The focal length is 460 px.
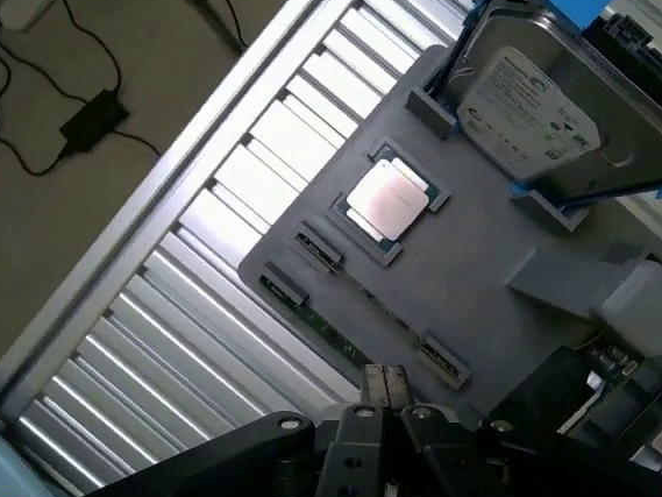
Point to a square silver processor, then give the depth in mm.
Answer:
[389, 199], 293 mm

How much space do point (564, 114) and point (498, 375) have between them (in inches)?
7.22

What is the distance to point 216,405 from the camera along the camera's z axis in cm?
33.0

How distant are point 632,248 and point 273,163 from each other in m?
0.24

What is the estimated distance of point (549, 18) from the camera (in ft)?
0.51

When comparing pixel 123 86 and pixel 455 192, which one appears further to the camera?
pixel 123 86

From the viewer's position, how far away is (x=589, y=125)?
0.18 m

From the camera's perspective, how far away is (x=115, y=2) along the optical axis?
1.20 metres

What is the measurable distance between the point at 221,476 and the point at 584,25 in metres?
0.17

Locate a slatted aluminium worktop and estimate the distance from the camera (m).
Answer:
(277, 149), 0.319 m

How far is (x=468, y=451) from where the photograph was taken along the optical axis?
89 mm

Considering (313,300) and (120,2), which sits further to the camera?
(120,2)

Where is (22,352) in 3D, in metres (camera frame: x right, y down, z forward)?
(-0.225, 0.076, 0.338)

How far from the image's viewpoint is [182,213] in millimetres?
328

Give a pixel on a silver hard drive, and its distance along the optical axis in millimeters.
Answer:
(546, 105), 195 millimeters

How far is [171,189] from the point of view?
32.9 cm

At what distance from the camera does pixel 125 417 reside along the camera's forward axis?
0.34 m

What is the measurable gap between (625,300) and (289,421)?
0.443 feet

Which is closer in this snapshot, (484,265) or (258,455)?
(258,455)

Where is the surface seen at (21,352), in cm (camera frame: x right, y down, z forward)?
(-22.6, 7.6, 33.8)

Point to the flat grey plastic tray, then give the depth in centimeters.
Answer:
(476, 279), 30.4 centimeters

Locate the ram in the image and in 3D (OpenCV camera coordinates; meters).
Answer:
(336,334), at (0.004, 0.059, 0.312)
